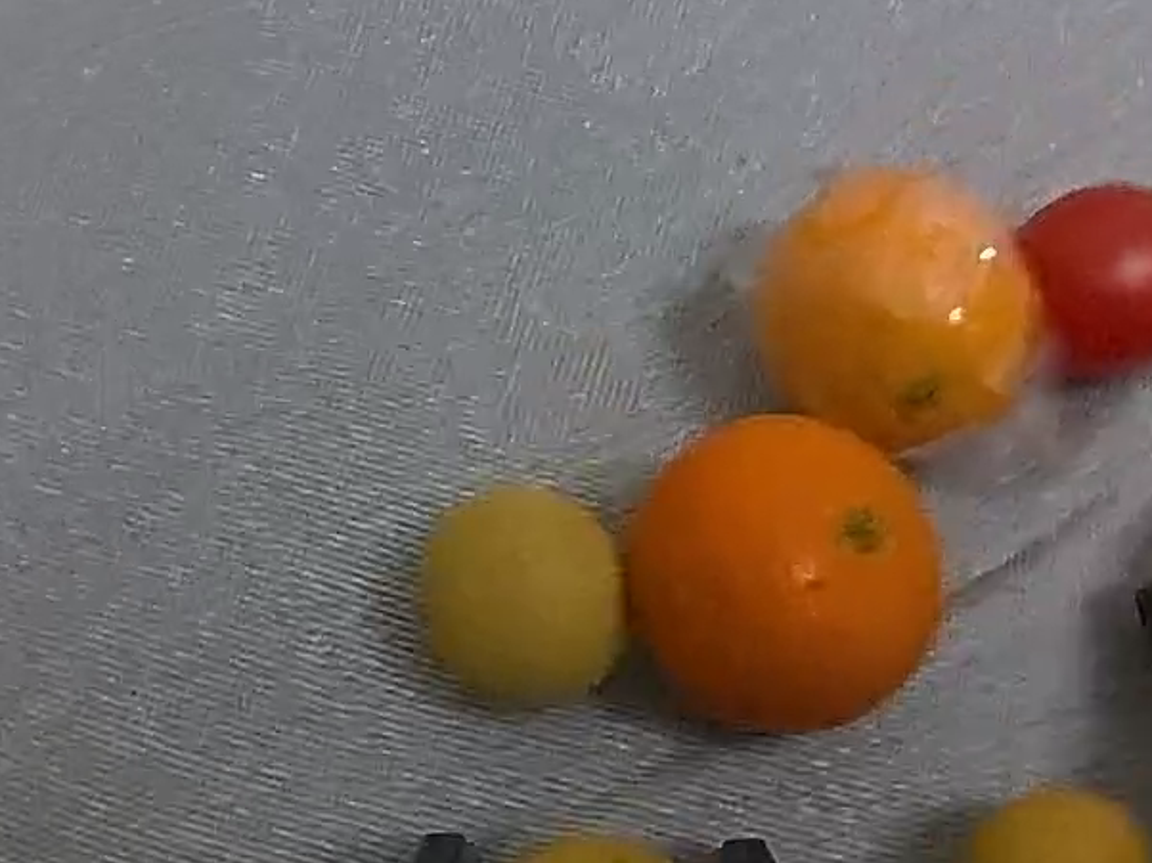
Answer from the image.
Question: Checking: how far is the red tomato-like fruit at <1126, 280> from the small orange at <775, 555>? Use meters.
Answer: about 0.069 m

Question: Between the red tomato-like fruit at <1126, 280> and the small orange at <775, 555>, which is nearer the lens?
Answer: the small orange

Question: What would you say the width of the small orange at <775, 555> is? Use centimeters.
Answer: about 3.5 cm

